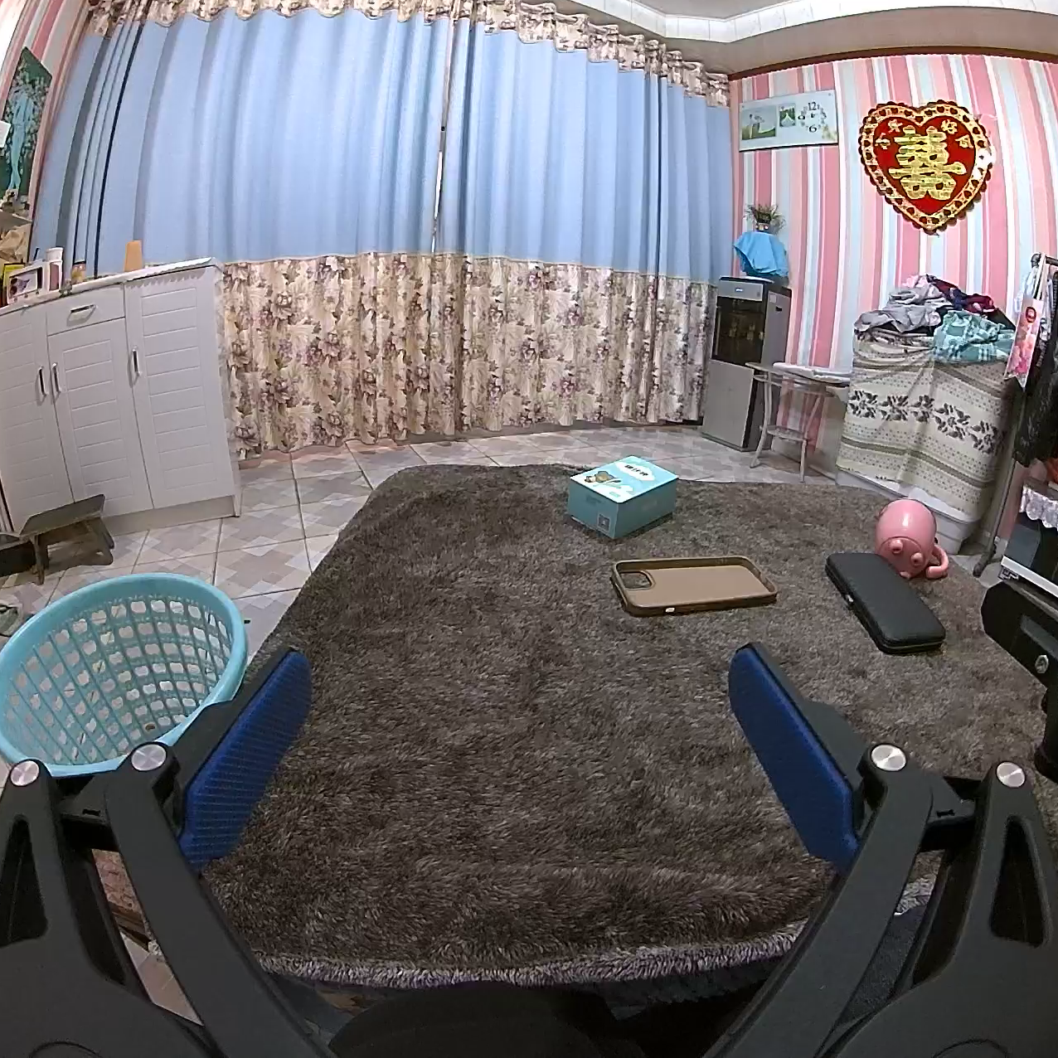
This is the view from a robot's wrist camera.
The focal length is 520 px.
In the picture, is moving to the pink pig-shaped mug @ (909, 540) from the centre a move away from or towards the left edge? Away from.
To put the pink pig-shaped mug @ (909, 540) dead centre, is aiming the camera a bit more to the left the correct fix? No.
